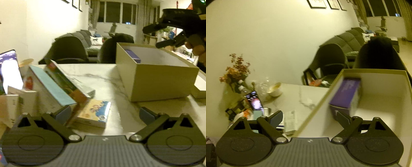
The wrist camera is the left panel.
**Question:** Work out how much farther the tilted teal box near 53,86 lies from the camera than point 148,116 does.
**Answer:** 2.8in

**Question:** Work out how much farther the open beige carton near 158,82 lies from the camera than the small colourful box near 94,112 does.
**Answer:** 1.4in

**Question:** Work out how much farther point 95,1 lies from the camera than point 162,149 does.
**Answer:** 126.3in

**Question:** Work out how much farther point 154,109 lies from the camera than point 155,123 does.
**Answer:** 6.9in

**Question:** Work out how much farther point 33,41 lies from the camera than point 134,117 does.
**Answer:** 17.1in

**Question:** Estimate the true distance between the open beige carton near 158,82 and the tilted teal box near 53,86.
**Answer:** 9.6in

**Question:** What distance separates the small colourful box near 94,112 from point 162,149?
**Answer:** 7.0in

